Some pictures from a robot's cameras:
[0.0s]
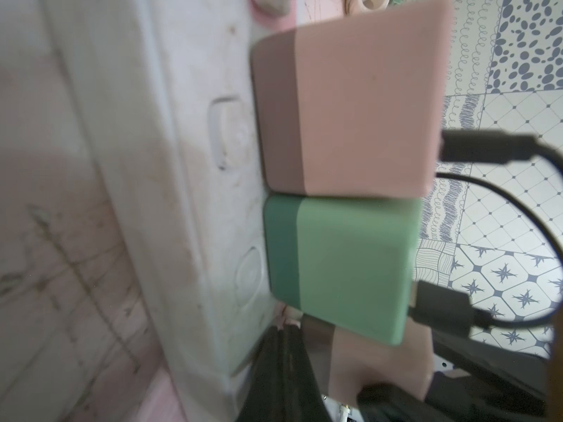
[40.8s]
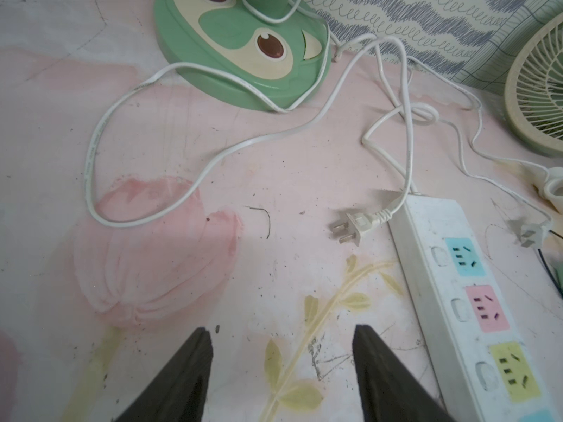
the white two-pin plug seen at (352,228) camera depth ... 21.4 centimeters
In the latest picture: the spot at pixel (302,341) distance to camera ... 17.7 centimeters
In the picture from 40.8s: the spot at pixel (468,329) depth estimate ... 18.9 centimeters
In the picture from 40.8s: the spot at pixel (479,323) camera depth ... 19.5 centimeters
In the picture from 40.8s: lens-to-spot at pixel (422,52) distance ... 45.6 centimeters
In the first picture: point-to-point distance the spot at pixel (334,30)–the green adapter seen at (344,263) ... 5.6 centimeters
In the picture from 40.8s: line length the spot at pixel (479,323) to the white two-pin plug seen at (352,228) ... 12.3 centimeters
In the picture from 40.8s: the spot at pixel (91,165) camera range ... 18.7 centimeters
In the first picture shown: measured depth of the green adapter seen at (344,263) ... 7.0 centimeters
